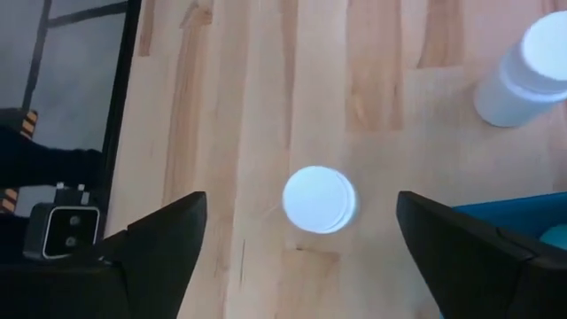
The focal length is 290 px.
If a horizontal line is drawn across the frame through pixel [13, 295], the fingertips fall above it.
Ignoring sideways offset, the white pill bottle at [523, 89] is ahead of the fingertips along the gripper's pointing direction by 56 mm.
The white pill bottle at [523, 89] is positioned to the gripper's right.
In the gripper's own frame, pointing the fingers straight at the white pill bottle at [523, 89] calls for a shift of 115 mm to the right and 37 mm up.
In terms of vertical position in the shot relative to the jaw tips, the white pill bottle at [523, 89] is further up.
